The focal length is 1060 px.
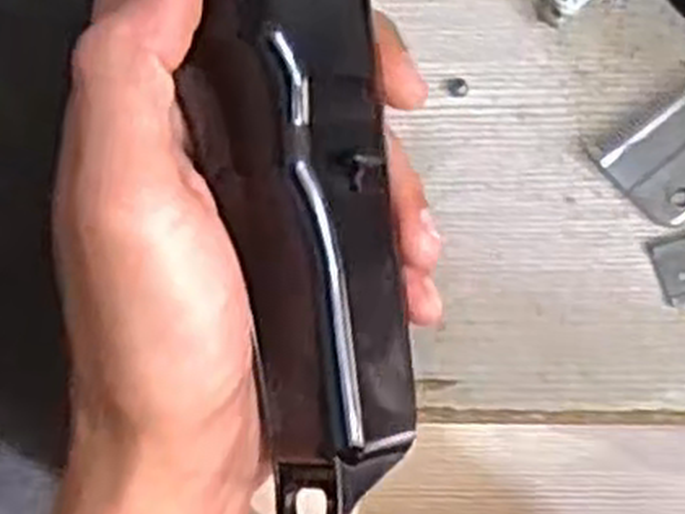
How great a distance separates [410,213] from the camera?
0.905 feet

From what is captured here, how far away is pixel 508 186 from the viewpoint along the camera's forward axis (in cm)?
32.4

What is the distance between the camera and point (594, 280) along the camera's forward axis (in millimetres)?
302

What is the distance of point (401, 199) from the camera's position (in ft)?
0.907

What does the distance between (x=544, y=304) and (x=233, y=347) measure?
0.316 ft

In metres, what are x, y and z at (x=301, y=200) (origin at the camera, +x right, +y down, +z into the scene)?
(-0.008, -0.013, 0.260)

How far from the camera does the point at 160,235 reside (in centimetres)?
24.0

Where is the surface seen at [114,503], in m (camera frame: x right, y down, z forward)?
(-0.052, 0.059, 0.264)

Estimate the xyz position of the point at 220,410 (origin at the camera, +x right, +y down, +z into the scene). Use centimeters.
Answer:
(-2.7, 3.7, 26.0)

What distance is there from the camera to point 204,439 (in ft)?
0.855

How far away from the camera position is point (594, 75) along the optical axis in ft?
1.096

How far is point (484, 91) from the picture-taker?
1.115 ft

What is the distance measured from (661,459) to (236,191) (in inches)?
13.96

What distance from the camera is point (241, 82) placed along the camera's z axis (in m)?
0.261

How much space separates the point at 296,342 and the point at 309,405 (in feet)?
0.053

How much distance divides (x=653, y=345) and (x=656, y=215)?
0.041 m

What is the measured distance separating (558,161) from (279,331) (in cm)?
10.9
